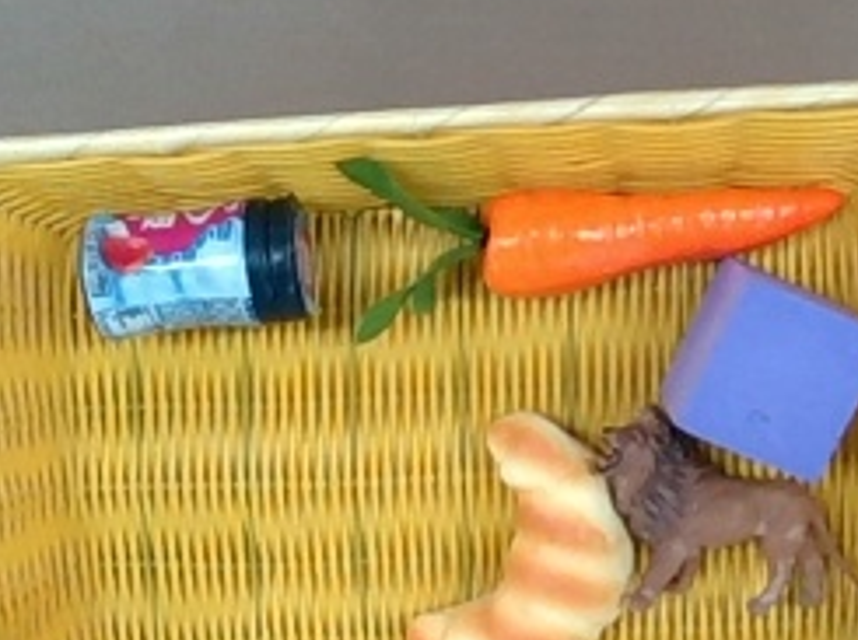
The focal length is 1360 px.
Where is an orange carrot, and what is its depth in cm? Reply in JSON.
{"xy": [621, 236], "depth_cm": 51.1}
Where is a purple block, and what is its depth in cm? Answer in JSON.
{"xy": [775, 375], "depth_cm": 49.5}
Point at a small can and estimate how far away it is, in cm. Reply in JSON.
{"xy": [190, 267], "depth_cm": 49.4}
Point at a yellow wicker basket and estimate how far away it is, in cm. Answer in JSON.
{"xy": [187, 564], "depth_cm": 56.5}
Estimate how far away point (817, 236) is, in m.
0.544
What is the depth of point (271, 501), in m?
0.562
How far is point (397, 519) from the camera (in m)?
0.564
